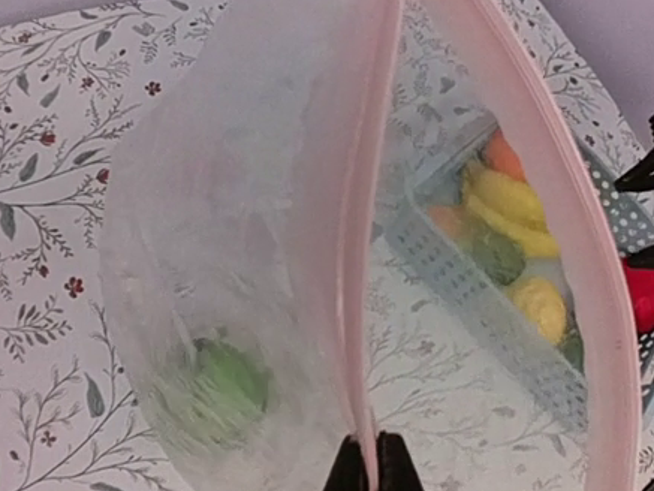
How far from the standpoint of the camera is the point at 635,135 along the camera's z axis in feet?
2.22

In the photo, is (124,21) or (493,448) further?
(124,21)

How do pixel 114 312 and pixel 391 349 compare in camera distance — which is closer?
pixel 114 312

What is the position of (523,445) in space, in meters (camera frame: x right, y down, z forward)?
(0.172, 0.184, 0.414)

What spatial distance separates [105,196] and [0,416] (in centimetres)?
20.8

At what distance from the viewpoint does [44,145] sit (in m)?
0.43

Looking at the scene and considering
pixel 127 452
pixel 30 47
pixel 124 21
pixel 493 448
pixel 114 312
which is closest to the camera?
pixel 127 452

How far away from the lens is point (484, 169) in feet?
1.54

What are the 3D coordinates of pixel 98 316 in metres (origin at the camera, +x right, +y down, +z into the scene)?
(-0.184, 0.060, 0.382)

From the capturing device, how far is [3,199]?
39.8cm

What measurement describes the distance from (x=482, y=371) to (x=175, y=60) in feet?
1.41

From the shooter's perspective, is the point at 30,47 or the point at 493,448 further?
the point at 30,47

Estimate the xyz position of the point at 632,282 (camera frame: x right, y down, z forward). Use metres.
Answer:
(0.296, 0.042, 0.437)

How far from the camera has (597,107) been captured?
62.3cm

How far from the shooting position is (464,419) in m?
0.41

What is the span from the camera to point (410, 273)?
45.9cm

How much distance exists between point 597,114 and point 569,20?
21.8cm

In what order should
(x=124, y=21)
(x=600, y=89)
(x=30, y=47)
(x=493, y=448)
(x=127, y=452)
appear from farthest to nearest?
(x=600, y=89), (x=124, y=21), (x=30, y=47), (x=493, y=448), (x=127, y=452)

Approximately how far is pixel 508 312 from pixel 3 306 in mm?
415

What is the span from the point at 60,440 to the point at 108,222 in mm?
178

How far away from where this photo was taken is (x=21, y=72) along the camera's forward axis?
44.9 cm

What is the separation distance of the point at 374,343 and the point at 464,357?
0.276ft

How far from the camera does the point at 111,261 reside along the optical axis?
385mm
